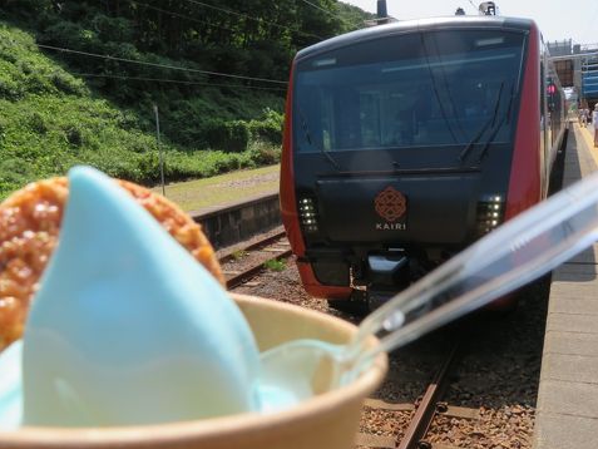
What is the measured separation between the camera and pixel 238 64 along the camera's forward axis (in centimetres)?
3803

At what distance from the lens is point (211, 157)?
2411 centimetres

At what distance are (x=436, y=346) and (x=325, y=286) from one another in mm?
1122

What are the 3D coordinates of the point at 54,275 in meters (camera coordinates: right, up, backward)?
(-0.30, -0.06, -0.76)

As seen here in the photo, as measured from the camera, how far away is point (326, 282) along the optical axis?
5.42 m

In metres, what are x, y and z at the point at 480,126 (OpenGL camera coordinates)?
(1.44, 0.78, -4.94)

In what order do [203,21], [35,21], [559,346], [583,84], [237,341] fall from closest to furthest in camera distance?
1. [237,341]
2. [559,346]
3. [35,21]
4. [203,21]
5. [583,84]

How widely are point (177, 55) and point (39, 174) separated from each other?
746 inches

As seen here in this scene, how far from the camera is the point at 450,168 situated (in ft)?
16.0

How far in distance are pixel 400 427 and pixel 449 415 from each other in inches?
16.1

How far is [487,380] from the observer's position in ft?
16.0

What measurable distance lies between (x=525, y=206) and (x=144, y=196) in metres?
4.07

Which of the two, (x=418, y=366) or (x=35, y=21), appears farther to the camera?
(x=35, y=21)

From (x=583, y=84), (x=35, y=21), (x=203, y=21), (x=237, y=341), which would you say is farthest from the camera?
(x=583, y=84)

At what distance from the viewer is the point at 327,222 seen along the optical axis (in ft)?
17.2

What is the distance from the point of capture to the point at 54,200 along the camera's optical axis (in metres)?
1.06

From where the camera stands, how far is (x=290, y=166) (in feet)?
17.9

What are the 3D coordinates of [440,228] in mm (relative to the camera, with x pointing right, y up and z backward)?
(1098, -33, -4838)

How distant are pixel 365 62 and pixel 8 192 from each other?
14.0 metres

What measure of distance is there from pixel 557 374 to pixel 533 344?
198 centimetres

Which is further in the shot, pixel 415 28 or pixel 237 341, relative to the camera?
pixel 415 28

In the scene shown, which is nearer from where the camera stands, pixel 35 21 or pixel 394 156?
pixel 394 156

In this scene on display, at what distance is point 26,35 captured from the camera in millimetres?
26354
